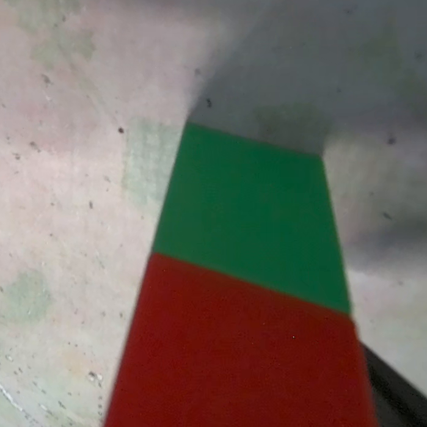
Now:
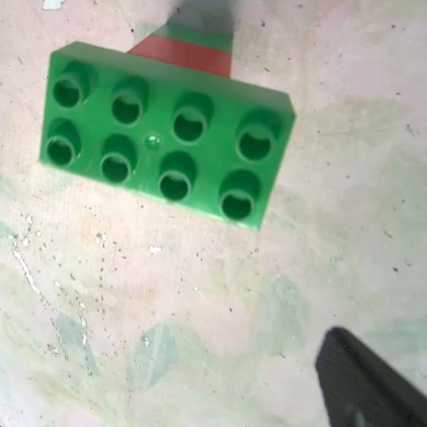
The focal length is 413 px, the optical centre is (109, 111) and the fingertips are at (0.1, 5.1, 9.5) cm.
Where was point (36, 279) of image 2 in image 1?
[16, 398]
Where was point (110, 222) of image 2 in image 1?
[106, 364]
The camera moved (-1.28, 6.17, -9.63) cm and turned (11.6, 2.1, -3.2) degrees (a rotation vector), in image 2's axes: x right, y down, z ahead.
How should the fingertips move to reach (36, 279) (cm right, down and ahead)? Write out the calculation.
In image 1: (16, 398)
Lens distortion: small
Without the rotation = (16, 398) rotated by (-11.6, -2.1, 3.2) degrees = (-41, 541)
Parallax in y = 541 - 279 = 262 px
Pixels from centre = 541 - 111 = 430 px
Depth = (focal length * move down - pixels from centre * move ahead) / parallax = (413 * 6.17 - 430 * (-9.63)) / 262 = (2548.21 - (-4140.9)) / 262 = 6689.11 / 262 = 25.5 cm
Right of the camera ≈ -4.5 cm
Down from the camera ≈ 9.7 cm
From the fingertips = (right, down, depth) - fingertips = (-4.5, 9.7, 25.5) - (0.1, 5.1, 9.5) = (-4.6, 4.6, 16.0) cm
Between the fingers? no
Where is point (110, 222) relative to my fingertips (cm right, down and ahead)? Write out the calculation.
In image 1: (106, 364)
Lens distortion: small
Without the rotation = (106, 364) rotated by (-11.6, -2.1, 3.2) degrees = (70, 497)
Parallax in y = 497 - 222 = 275 px
Pixels from centre = 497 - 111 = 386 px
Depth = (focal length * move down - pixels from centre * move ahead) / parallax = (413 * 6.17 - 386 * (-9.63)) / 275 = (2548.21 - (-3717.18)) / 275 = 6265.39 / 275 = 22.8 cm
Right of the camera ≈ 0.1 cm
Down from the camera ≈ 5.7 cm
From the fingertips = (right, down, depth) - fingertips = (0.1, 5.7, 22.8) - (0.1, 5.1, 9.5) = (0.0, 0.6, 13.3) cm
Between the fingers? no
